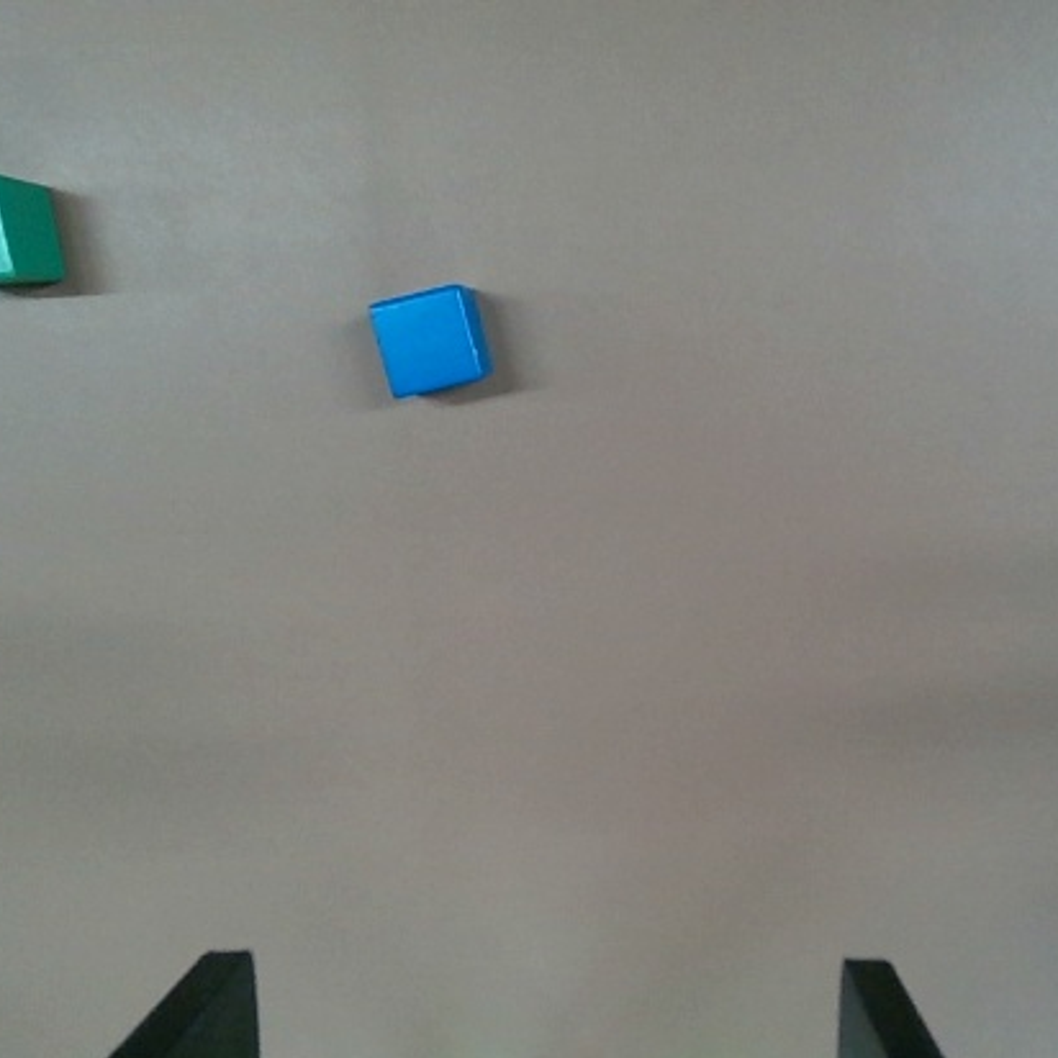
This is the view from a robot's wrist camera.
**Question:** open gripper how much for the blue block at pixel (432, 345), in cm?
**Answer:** 5.4 centimeters.

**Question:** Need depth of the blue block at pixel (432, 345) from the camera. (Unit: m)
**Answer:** 0.522 meters.

